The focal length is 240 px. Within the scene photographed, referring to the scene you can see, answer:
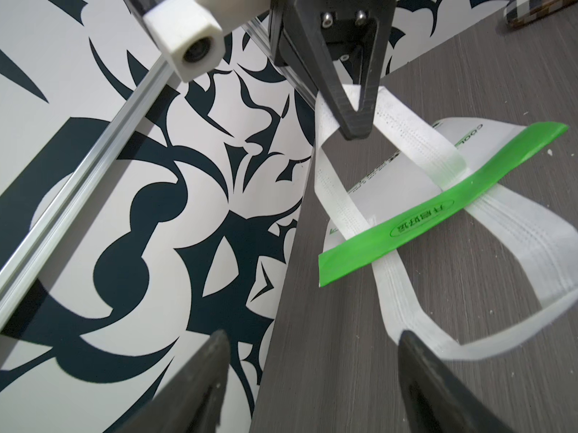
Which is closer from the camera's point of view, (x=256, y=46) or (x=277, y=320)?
(x=277, y=320)

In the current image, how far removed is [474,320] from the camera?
29.3cm

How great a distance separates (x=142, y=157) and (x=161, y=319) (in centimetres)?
26.6

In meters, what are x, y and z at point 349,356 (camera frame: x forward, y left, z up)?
(0.391, -0.100, -0.211)

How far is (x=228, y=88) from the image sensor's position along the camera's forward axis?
61.5cm

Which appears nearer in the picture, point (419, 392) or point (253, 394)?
point (419, 392)

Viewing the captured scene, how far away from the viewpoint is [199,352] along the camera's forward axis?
3.30 inches

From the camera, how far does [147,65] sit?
1.576 ft

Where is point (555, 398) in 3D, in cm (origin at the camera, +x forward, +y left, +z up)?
(22.3, -26.3, -16.9)

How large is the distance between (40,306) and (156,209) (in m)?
0.18

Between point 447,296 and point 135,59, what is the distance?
0.65m

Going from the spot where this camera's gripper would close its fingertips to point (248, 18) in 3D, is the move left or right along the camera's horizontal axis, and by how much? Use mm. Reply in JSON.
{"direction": "left", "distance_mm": 34}

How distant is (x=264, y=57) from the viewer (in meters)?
0.72

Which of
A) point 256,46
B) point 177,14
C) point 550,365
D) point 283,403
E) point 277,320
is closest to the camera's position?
point 177,14

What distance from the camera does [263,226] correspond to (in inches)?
23.88

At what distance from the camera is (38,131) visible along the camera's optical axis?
36.7 centimetres

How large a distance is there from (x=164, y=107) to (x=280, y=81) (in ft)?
1.30

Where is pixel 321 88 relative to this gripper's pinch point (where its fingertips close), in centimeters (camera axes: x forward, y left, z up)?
(4.5, -1.2, 11.9)

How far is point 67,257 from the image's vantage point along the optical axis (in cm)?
36.5

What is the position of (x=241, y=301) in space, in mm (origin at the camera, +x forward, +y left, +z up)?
(530, 97, -167)

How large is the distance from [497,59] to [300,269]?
561 mm

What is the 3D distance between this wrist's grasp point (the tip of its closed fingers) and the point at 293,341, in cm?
43.0

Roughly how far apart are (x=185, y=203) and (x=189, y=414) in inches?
18.25

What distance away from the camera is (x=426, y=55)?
57.1cm

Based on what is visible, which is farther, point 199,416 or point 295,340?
point 295,340

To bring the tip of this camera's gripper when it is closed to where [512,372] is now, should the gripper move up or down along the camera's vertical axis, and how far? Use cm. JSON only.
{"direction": "down", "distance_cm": 11.4}

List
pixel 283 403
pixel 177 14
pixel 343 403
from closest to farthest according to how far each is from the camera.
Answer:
pixel 177 14 → pixel 343 403 → pixel 283 403
